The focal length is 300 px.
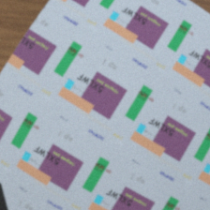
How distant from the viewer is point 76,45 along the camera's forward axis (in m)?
0.218

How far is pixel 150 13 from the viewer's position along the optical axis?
22.1 cm

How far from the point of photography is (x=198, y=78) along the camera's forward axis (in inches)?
8.67

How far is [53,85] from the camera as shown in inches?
8.50
